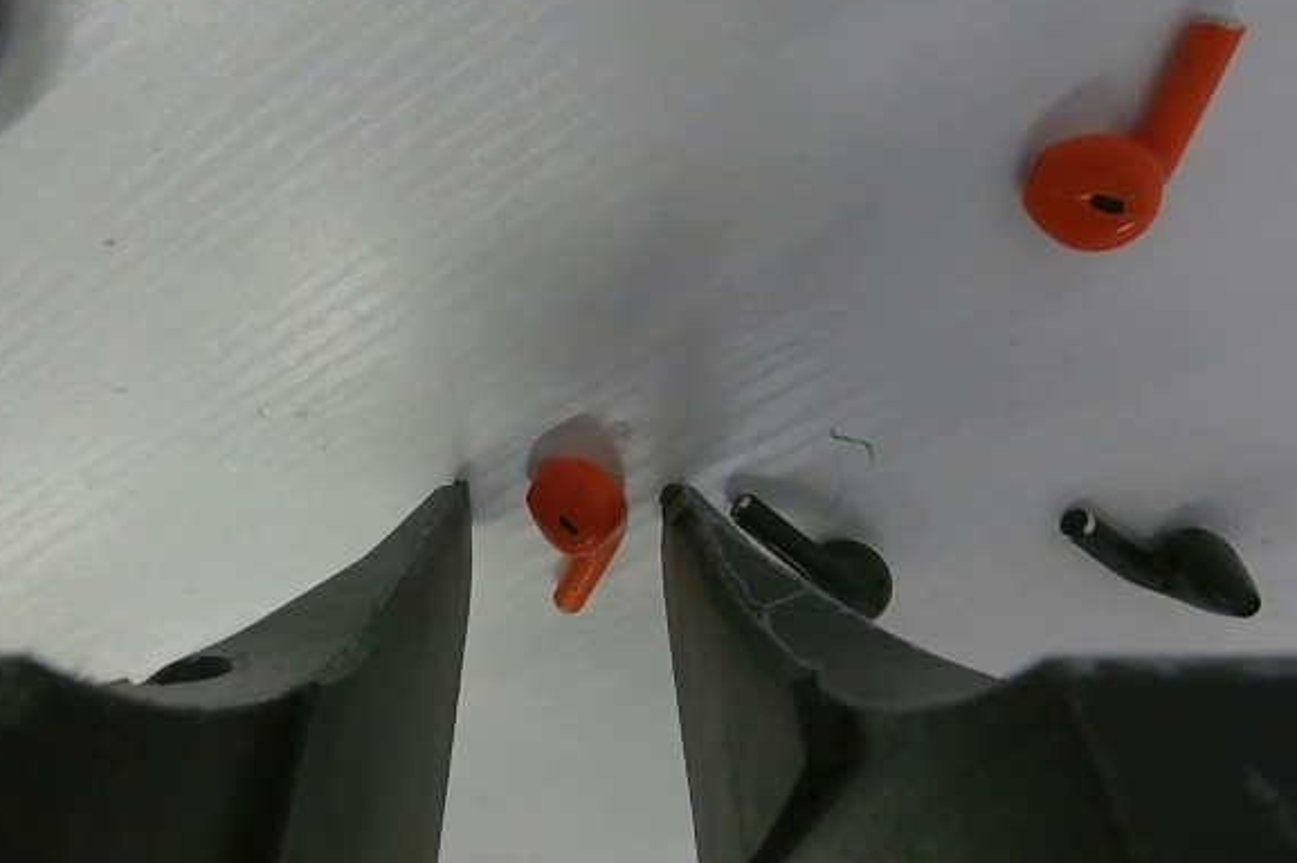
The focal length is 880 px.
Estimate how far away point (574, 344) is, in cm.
13.7
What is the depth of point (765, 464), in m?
0.15
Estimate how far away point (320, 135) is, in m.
0.12
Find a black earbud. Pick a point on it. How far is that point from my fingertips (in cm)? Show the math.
Where the fingertips would meet: pixel (566, 502), depth ≈ 14.9 cm
Black earbud: pixel (1190, 567), depth ≈ 14.9 cm
Ahead = object depth − fingertip depth = 14.9 − 14.9 = 0.0 cm
Right of the fingertips ≈ 10.7 cm
Down from the fingertips ≈ 1.1 cm
Distance = √(ahead² + right² + down²) = √(0.0² + 10.7² + 1.1²) = 10.8 cm
